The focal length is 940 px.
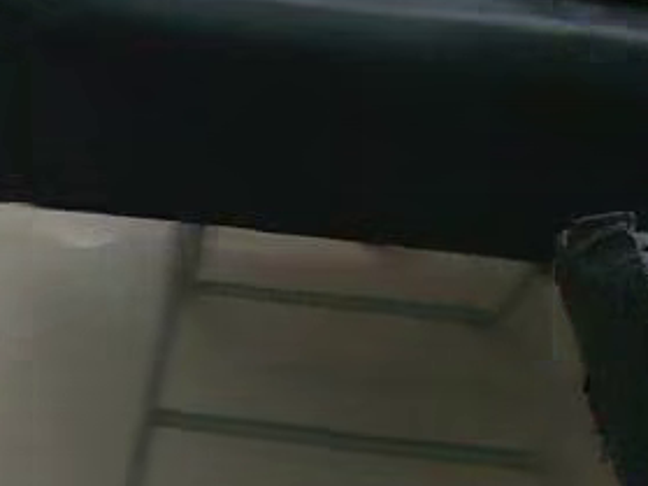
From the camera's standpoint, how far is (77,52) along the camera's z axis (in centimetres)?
31.3

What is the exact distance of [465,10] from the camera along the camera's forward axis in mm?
318

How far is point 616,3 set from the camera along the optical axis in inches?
13.59

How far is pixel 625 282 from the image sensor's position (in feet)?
0.312

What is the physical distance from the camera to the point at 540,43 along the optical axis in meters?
0.319

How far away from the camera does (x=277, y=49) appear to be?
12.35 inches
